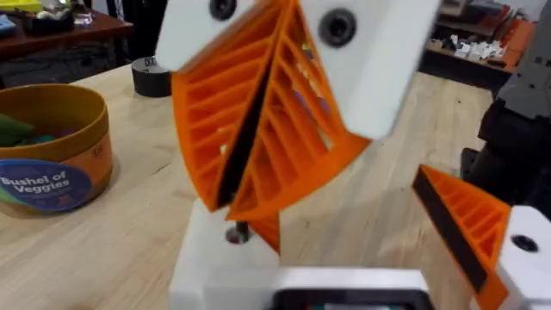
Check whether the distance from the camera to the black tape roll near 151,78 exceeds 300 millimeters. Yes
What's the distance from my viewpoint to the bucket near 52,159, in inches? That's 11.9 inches.
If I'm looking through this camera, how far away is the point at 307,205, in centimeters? 40.7 centimeters from the camera.
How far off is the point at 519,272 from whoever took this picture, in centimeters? I'd say 12.9 centimeters.
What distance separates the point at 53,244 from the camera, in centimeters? Approximately 31.8 centimeters.
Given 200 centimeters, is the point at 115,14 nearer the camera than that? No
